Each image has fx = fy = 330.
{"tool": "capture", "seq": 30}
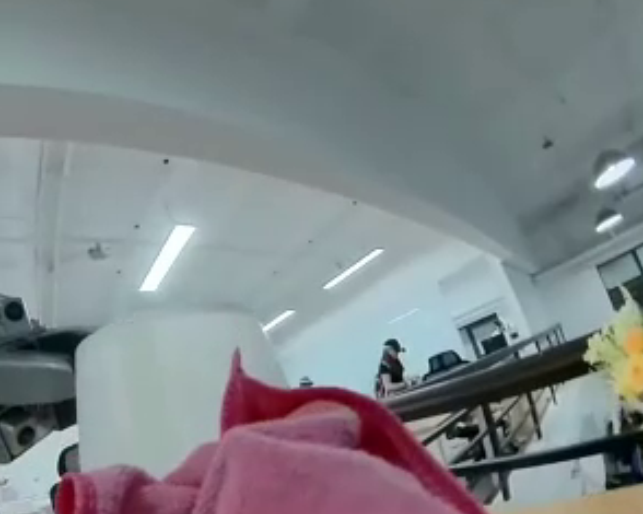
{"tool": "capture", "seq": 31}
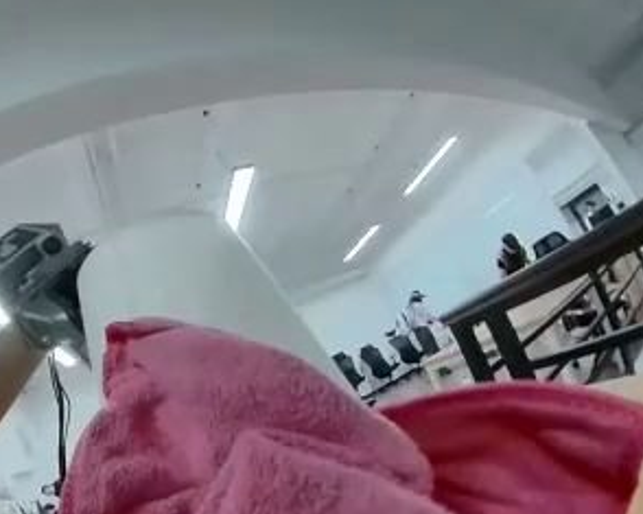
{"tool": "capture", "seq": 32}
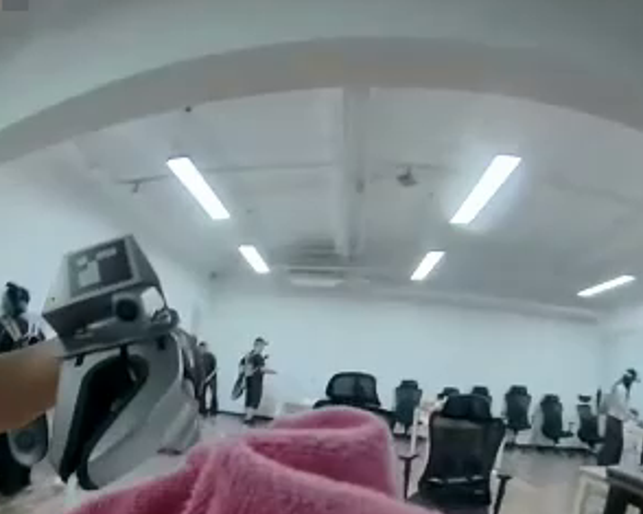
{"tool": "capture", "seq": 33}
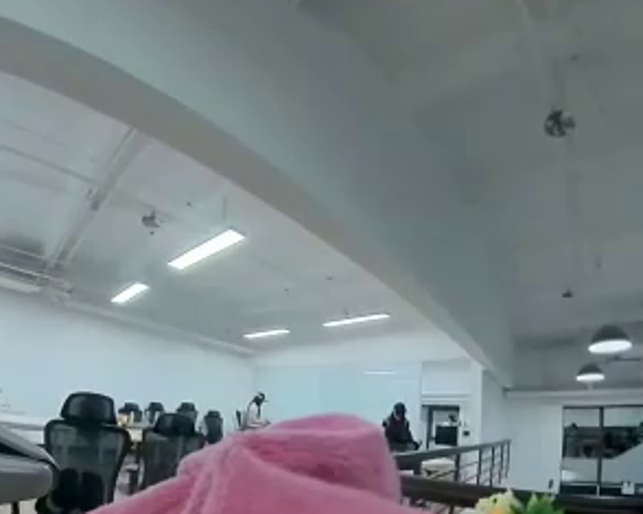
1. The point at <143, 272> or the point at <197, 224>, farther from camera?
the point at <143, 272>
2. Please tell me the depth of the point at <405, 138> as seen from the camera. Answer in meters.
2.68m
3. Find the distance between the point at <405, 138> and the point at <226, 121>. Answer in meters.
1.83m
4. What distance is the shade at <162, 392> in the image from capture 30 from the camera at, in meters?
0.12m
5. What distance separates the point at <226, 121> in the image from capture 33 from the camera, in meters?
1.18m
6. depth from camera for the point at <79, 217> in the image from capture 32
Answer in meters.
2.98m
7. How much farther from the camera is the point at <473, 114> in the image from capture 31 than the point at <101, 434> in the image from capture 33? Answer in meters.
3.45m
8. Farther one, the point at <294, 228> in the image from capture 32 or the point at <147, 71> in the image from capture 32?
the point at <294, 228> in the image from capture 32
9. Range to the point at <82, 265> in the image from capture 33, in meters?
4.54m
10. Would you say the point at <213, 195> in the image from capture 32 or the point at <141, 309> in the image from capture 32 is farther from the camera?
the point at <213, 195> in the image from capture 32
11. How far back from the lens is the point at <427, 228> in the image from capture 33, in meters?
2.68m
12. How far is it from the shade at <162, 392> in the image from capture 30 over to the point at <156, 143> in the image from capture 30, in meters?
1.29m
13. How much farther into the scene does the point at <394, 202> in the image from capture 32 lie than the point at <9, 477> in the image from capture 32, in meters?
3.05m
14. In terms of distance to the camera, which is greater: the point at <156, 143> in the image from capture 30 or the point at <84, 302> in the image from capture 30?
the point at <84, 302> in the image from capture 30
